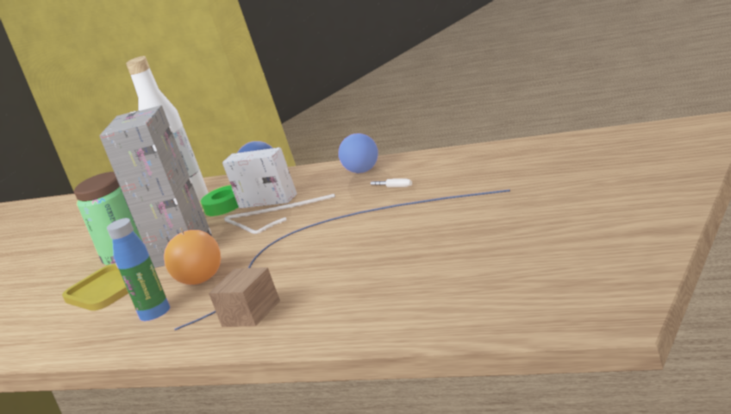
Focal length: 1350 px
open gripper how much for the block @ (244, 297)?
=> 0.08 m
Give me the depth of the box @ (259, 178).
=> 1.94 m
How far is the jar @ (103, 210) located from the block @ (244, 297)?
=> 0.38 m
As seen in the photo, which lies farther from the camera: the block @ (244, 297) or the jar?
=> The jar
